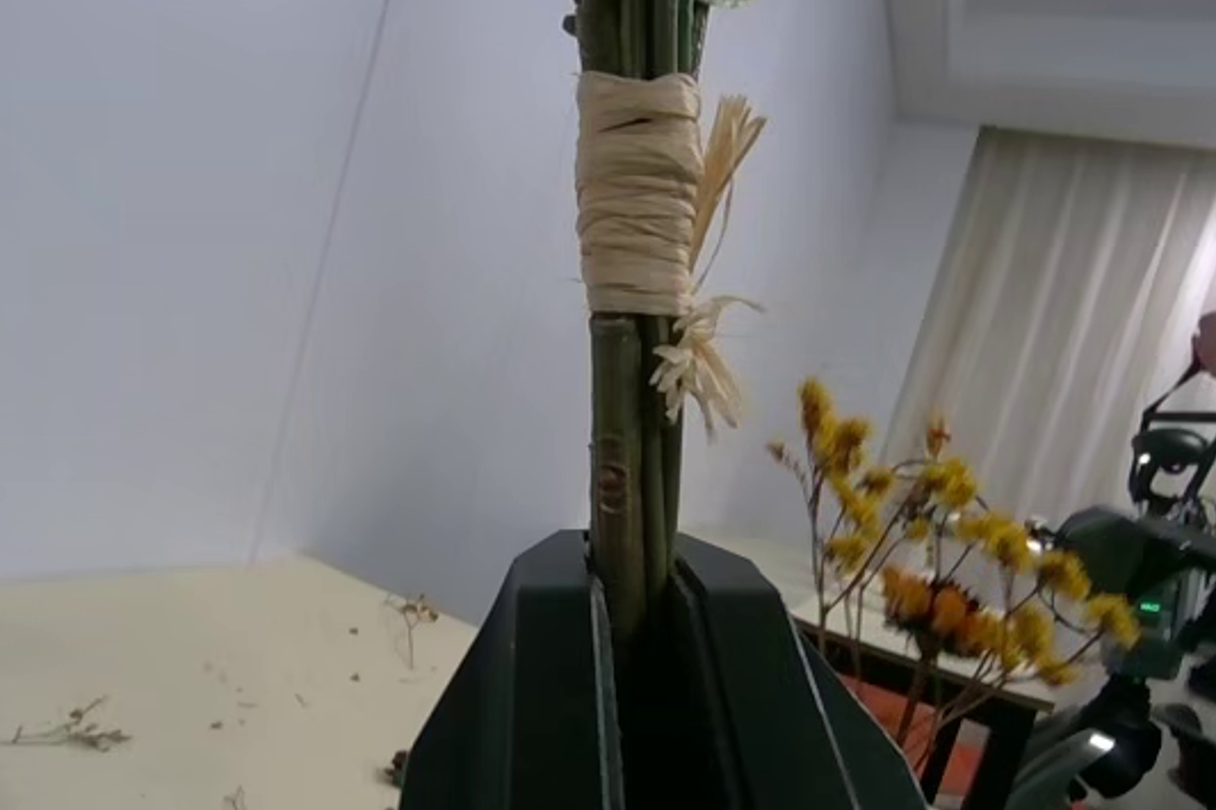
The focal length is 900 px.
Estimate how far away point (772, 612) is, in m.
0.07
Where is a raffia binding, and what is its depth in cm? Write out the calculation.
Location: (642, 195)
Opposite edges: (664, 397), (672, 75)
Size in the image = √((672 - 664)² + (397 - 75)²) = 322 px
True size ≈ 3.0 cm
Distance from the camera = focal length · true size / size in the image = 900 · 3.0 / 322 = 8.4 cm
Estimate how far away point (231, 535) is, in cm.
75.2
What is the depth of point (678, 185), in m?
0.08
